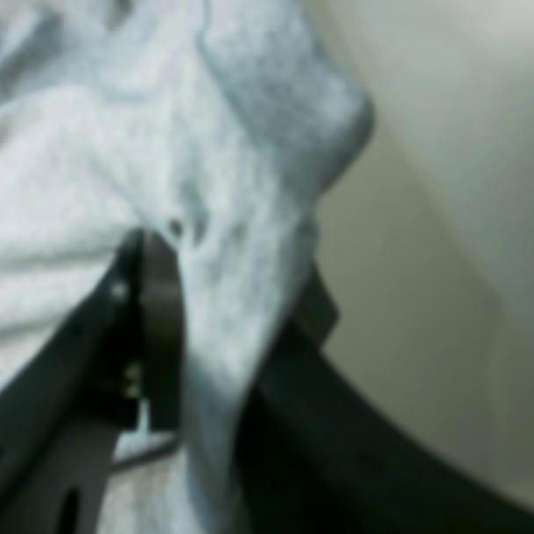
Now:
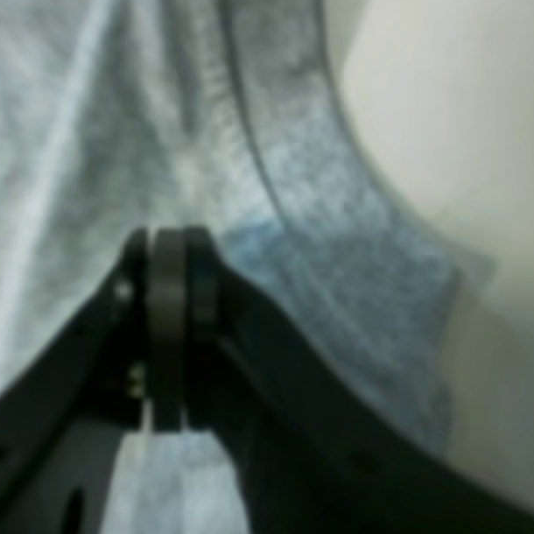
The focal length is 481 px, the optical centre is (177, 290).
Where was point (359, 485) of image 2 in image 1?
on the gripper
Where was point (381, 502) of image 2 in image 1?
on the gripper
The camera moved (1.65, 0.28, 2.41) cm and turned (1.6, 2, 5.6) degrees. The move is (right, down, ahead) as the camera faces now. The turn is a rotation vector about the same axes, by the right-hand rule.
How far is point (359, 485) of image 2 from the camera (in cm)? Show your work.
Same point in image 1: it moves with the camera, so can't triangulate
Estimated depth ≈ 5.3 cm
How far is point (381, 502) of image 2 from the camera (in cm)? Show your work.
Same point in image 1: it moves with the camera, so can't triangulate
Estimated depth ≈ 5.1 cm
